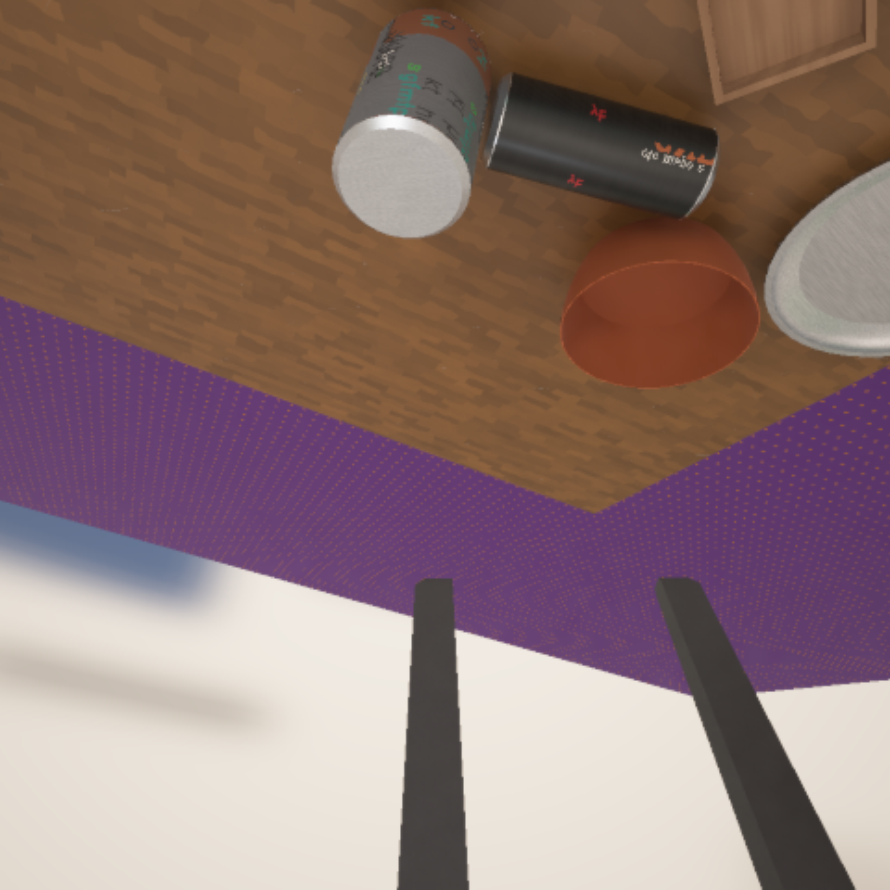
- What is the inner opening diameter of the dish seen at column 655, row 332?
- 5.3in
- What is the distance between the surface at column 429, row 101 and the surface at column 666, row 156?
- 5.7in
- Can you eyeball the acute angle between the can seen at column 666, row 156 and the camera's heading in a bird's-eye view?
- 83 degrees
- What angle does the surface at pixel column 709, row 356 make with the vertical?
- 7 degrees
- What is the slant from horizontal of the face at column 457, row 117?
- 90 degrees
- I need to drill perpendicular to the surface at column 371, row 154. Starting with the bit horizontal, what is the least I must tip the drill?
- 90 degrees
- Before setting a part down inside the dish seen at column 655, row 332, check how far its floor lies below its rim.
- 2.2in
